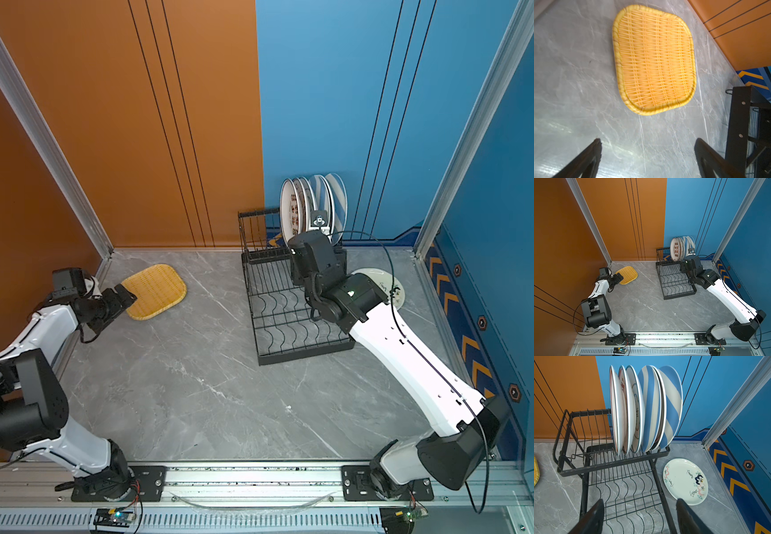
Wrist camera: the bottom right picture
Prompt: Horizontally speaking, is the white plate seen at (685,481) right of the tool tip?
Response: Yep

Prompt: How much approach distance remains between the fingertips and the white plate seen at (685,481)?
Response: About 29.1 cm

